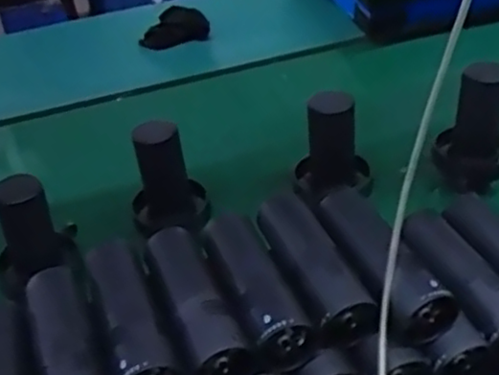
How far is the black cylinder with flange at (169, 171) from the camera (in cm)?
76.3
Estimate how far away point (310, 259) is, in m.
0.576
